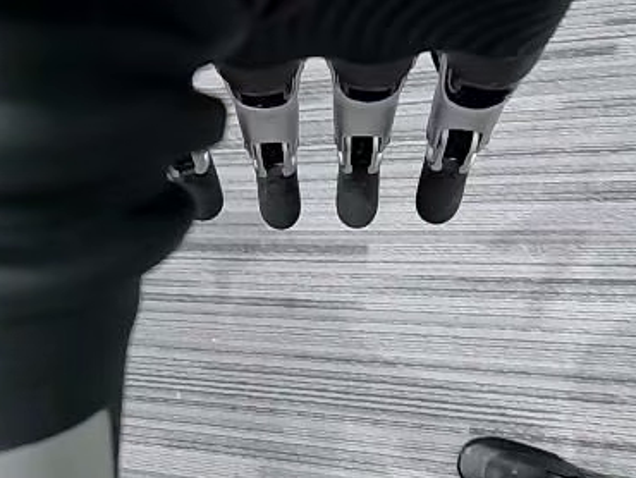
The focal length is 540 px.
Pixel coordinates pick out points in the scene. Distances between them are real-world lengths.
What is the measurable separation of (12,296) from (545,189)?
2.063 ft

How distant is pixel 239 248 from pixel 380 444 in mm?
301

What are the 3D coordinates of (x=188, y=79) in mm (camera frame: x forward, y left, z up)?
(69, 16, 19)

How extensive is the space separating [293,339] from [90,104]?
0.61 m

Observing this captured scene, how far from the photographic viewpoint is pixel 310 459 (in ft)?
1.98

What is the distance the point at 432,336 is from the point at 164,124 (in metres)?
0.57

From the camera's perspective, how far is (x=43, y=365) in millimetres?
59

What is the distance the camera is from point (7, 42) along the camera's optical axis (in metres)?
0.05

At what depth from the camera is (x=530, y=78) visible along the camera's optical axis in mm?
653

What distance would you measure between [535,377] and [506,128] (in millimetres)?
282

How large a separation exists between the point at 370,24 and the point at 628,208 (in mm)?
592

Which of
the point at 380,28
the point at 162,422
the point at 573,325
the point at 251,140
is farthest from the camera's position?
the point at 162,422

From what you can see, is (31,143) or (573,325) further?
(573,325)

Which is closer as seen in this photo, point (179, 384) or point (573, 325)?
point (573, 325)

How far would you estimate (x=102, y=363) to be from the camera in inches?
2.60

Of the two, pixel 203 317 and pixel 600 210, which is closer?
pixel 600 210

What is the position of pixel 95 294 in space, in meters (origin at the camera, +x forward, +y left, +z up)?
(0.063, 0.026, -0.007)

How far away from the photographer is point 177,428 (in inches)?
25.96

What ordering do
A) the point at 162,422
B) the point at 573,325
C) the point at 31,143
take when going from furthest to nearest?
the point at 162,422, the point at 573,325, the point at 31,143

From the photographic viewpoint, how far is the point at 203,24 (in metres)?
0.07

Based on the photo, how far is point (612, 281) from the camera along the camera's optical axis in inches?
22.45

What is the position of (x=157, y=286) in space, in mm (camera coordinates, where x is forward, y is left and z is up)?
(723, 216, -64)

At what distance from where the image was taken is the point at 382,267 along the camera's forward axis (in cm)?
64.2
